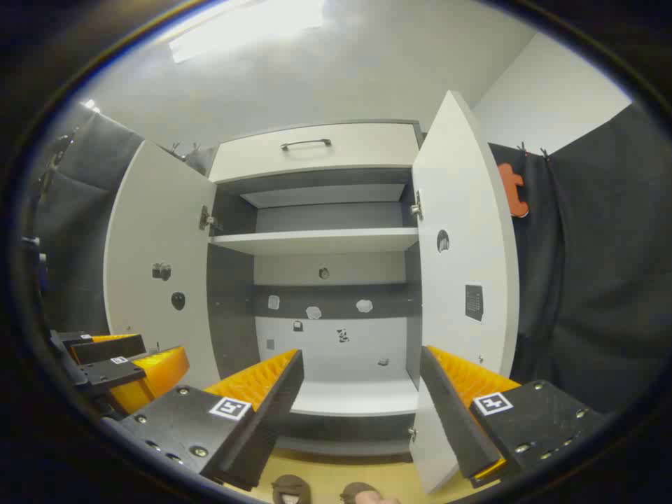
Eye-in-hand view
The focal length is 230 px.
Query: Less than 4.3 inches from the camera: is that where the point at column 464, row 117 is?
Result: Nope
Query: Between the point at column 253, row 201 and the point at column 211, row 180, how far is it, in inches?
Result: Around 7 inches
Query: how far away is the point at column 365, row 124 from the point at column 406, row 149
Report lengths in inches.
Result: Around 5 inches
Query: I'd like to know how much farther the point at column 365, row 124 is than the point at column 421, row 409 from where the camera is. Report lengths in inches.
Result: Around 5 inches
Query: From where this photo was taken, how far away is the point at column 211, row 180, in inches?
Result: Around 19 inches
Query: How much distance lies between the point at column 464, row 117 and the point at column 421, row 409, point to point, in inches?
Result: Around 22 inches
Query: What's farther from the viewpoint: the point at column 253, row 201 or the point at column 514, row 249?
Result: The point at column 253, row 201
Query: Estimate the distance from the camera to the point at column 406, row 149. Report lengths in inches.
Result: Around 17 inches
